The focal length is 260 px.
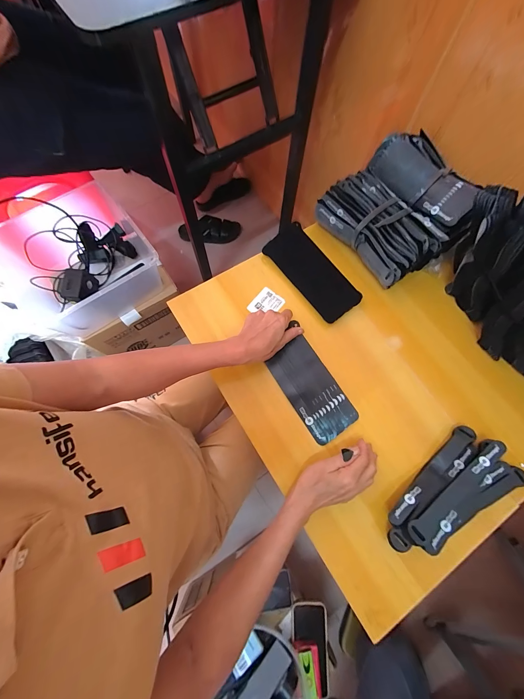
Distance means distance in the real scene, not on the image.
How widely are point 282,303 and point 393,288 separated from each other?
22.0 cm

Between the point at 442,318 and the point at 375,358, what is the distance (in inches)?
6.18

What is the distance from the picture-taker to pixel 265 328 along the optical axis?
413 millimetres

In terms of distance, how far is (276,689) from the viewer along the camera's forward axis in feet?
1.713

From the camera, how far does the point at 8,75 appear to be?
487 mm

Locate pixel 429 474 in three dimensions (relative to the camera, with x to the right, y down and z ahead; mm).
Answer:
(254, 190, 403)

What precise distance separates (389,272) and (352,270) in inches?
2.96

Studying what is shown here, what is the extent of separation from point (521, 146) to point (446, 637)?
3.695 ft

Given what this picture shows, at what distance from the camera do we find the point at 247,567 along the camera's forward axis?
0.333 meters

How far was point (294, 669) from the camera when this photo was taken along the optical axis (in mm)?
543

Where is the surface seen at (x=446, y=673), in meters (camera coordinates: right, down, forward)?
(0.498, 0.874, 0.714)

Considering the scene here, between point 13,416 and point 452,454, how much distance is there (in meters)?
0.543

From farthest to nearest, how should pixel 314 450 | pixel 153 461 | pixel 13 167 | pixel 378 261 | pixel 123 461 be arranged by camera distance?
pixel 13 167 > pixel 378 261 > pixel 314 450 > pixel 153 461 > pixel 123 461

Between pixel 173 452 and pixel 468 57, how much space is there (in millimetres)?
781

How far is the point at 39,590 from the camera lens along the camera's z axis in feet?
0.514

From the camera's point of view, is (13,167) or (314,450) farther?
(13,167)

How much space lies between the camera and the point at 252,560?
13.16 inches

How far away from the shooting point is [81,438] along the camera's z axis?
0.244m

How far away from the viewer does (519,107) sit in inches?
16.41

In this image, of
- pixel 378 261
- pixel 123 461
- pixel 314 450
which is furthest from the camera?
pixel 378 261

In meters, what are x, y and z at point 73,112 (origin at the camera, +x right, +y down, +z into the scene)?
(-0.397, -0.497, 0.556)

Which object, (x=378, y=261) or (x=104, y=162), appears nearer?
(x=378, y=261)
